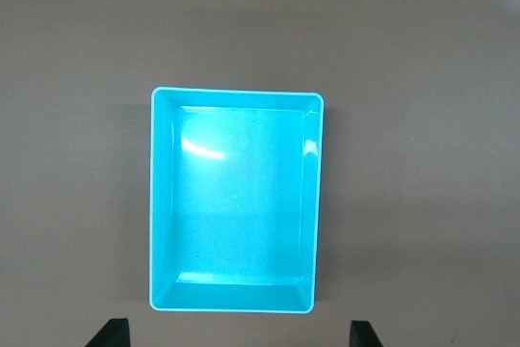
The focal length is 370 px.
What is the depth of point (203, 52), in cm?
61.2
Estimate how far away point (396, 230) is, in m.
0.652
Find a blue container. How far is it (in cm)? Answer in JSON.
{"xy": [235, 153], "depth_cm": 63.0}
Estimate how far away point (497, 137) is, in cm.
64.4
